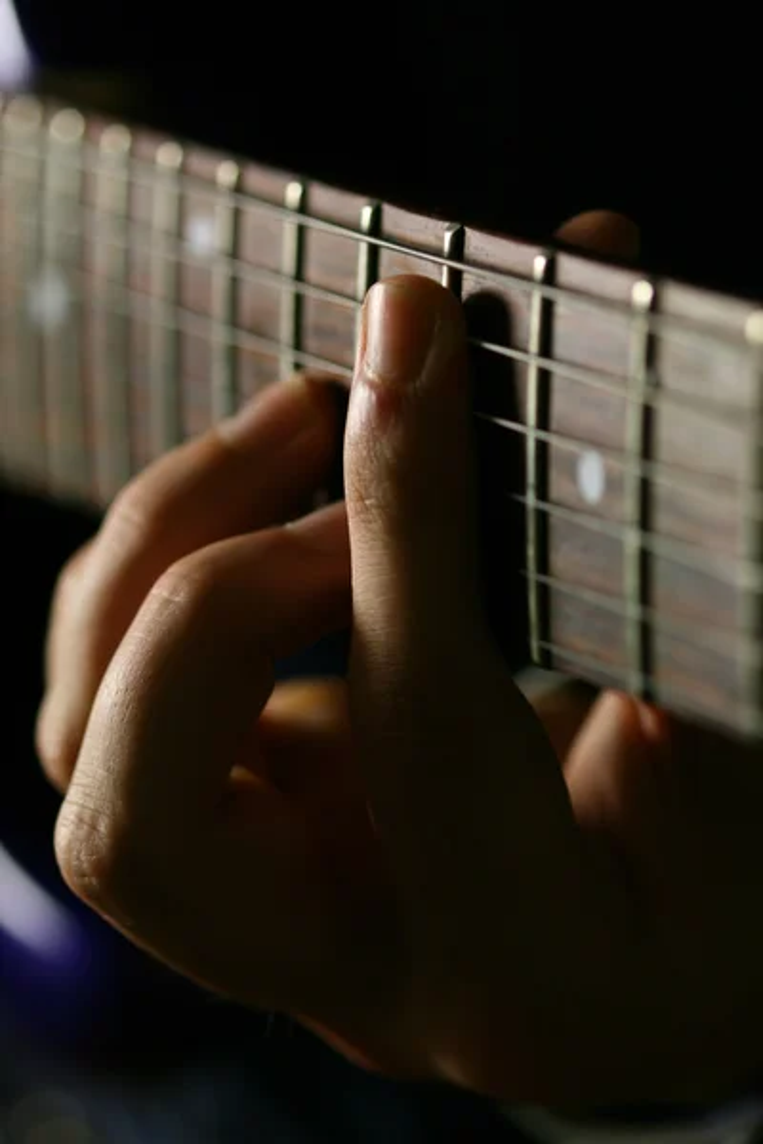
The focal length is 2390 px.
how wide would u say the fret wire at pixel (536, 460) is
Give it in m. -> 0.002 meters
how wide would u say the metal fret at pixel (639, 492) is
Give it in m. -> 0.003 meters
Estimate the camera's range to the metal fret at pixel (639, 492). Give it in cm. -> 28.0 centimeters
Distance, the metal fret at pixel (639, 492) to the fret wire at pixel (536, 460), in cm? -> 1.8 centimeters
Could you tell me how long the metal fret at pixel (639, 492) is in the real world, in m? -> 0.049 meters
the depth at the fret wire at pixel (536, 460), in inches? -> 11.5 inches
